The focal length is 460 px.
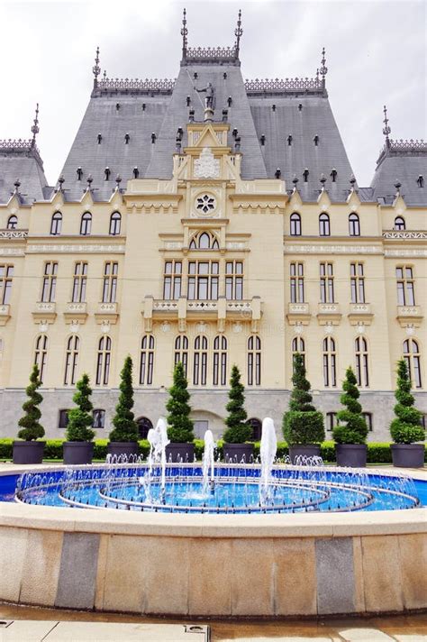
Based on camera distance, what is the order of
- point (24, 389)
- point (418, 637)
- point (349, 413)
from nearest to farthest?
1. point (418, 637)
2. point (349, 413)
3. point (24, 389)

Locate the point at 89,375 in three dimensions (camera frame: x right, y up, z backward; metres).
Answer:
(-10.07, -4.43, -37.25)

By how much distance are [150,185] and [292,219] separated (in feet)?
42.0

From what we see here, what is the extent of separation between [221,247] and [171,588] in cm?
3413

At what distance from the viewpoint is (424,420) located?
36438 mm

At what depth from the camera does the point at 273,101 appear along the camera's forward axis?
4944 cm

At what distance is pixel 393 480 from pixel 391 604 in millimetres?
13041

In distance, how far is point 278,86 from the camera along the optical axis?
5053 centimetres

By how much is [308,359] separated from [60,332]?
2066cm

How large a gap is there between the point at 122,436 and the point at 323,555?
20.5 metres

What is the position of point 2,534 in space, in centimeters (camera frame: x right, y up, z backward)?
(-276, -278, -598)

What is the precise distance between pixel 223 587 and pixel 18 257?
4046cm

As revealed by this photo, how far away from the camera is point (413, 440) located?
2305cm

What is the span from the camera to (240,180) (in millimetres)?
39781

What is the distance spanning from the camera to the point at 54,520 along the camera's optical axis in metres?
5.83

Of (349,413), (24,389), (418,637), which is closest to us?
(418,637)

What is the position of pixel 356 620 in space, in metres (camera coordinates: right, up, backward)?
(1.68, -3.51, -5.38)

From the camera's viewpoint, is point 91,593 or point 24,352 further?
point 24,352

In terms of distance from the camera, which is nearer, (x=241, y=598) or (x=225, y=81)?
(x=241, y=598)

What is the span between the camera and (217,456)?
26078 mm

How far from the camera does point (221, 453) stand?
26.5m

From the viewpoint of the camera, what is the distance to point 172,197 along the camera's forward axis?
39.4 m
